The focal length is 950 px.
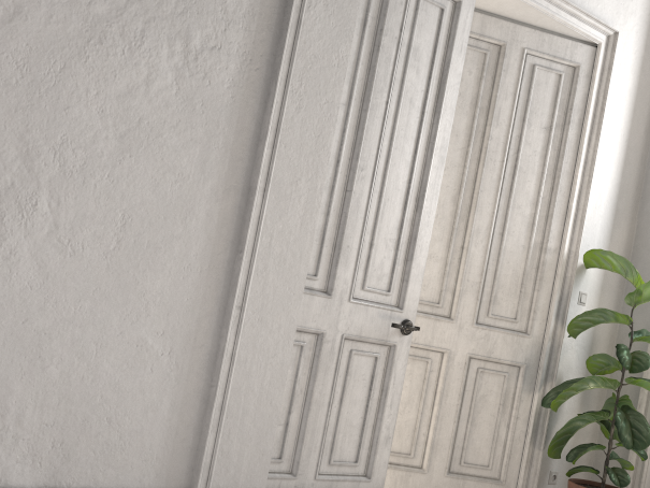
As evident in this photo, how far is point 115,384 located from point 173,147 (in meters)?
0.97

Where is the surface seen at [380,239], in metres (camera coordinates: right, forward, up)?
(0.27, 4.68, 0.02)

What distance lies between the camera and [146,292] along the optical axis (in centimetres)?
380

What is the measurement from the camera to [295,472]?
14.5 ft

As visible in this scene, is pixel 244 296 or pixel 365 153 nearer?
pixel 244 296

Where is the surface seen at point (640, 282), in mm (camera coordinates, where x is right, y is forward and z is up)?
(1785, 5453, -216)

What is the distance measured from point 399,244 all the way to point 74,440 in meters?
1.89

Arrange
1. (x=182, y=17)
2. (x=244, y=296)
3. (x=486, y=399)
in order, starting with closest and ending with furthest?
1. (x=182, y=17)
2. (x=244, y=296)
3. (x=486, y=399)

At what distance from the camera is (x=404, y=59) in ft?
15.4

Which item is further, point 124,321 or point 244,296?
point 244,296

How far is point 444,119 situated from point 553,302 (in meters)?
1.39

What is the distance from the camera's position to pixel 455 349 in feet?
17.7

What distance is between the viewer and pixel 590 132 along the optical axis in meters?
5.65

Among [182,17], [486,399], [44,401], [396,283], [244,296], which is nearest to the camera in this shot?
[44,401]

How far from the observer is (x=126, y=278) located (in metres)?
3.73

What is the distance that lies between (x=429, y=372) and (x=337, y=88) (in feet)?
5.94

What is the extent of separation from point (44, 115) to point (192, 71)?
67cm

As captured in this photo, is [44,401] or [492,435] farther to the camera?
[492,435]

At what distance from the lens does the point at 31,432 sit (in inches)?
139

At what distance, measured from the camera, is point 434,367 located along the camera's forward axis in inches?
211

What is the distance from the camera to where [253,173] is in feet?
13.4

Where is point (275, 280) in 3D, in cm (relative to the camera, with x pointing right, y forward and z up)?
(-22, 422, -16)

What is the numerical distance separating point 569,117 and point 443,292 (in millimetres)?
1284
